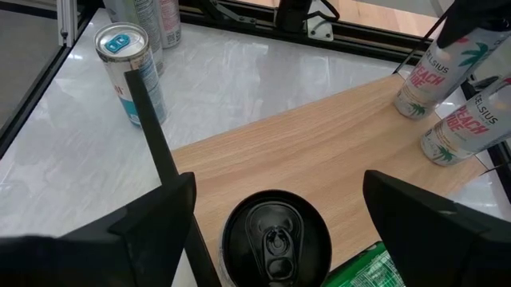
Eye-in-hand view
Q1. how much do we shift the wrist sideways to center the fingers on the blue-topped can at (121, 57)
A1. left by 142 mm

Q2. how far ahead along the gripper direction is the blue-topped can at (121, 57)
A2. approximately 169 mm

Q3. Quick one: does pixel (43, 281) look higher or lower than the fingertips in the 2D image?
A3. lower

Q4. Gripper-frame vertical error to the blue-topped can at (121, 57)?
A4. up by 46 mm

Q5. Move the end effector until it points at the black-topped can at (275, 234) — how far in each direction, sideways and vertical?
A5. left by 0 mm, down by 33 mm

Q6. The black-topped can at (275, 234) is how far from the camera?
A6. approximately 130 mm

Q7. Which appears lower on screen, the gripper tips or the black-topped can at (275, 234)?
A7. the black-topped can at (275, 234)

